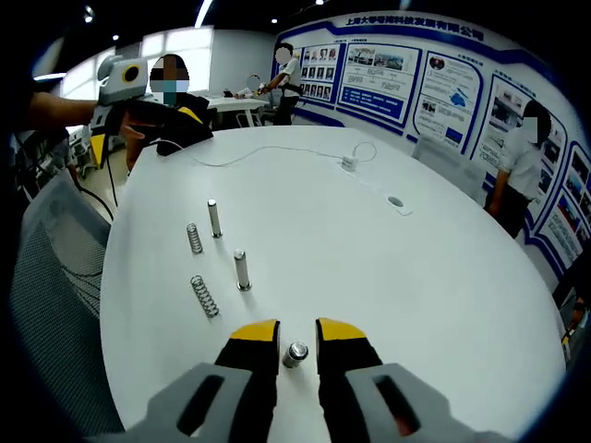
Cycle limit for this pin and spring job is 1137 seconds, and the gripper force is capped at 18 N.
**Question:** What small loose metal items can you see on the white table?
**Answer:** Metal pins and coil springs

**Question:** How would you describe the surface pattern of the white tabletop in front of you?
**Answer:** Plain and smooth, no pattern

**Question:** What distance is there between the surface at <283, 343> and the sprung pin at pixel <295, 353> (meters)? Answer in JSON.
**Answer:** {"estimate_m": 0.062}

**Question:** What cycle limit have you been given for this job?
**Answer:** The cycle limit is 1137 seconds.

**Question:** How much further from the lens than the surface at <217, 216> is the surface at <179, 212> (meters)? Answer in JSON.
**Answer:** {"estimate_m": 0.049}

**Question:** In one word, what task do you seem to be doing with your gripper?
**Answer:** Assembly

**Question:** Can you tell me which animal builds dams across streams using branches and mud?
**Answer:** Beavers build dams across streams using branches and mud.

